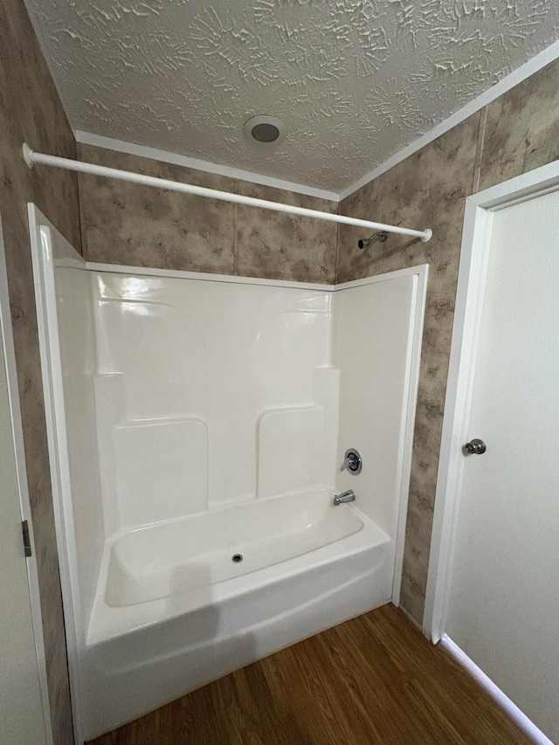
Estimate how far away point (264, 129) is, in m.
1.311
